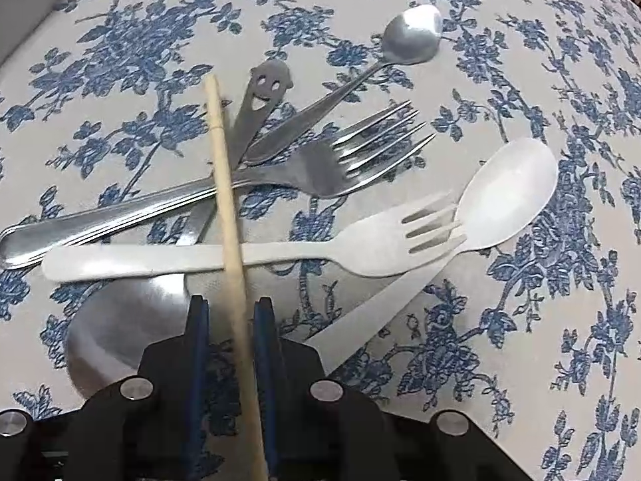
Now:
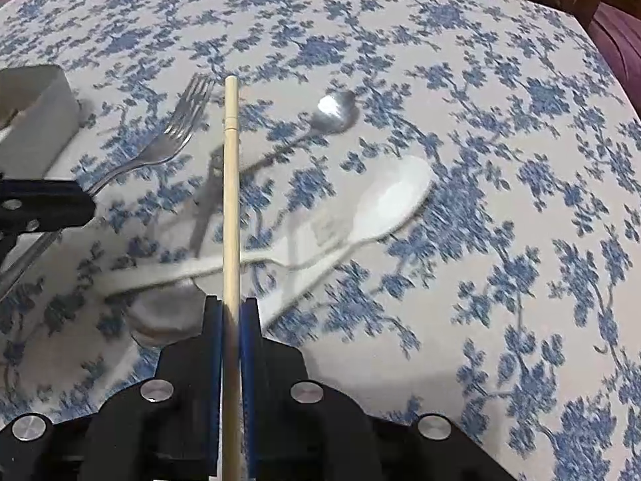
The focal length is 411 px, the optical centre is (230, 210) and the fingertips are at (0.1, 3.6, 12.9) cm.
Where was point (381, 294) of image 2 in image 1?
[477, 338]
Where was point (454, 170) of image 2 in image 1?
[562, 164]
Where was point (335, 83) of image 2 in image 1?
[416, 5]
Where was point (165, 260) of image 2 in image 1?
[157, 238]
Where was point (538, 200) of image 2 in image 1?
[638, 228]
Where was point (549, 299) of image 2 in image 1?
[638, 361]
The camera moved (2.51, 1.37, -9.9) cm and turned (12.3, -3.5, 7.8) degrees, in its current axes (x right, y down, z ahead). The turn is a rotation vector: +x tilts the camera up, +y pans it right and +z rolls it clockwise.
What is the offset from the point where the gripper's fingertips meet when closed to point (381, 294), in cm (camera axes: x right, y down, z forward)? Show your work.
Match in image 1: (477, 338)
Lens distortion: too large to triangulate
Depth ≈ 20.7 cm
Right of the camera ≈ 8.1 cm
Down from the camera ≈ 4.5 cm
From the fingertips = (right, down, depth) - fingertips = (8.1, 4.5, 20.7) - (0.1, 3.6, 12.9) = (8.0, 0.9, 7.8) cm
Is that point where the fingertips would close? no
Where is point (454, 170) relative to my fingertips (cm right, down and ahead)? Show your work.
Match in image 1: (562, 164)
Lens distortion: too large to triangulate
Depth ≈ 25.3 cm
Right of the camera ≈ 15.5 cm
Down from the camera ≈ -2.8 cm
From the fingertips = (right, down, depth) - fingertips = (15.5, -2.8, 25.3) - (0.1, 3.6, 12.9) = (15.4, -6.4, 12.4) cm
Is that point where the fingertips would close? no
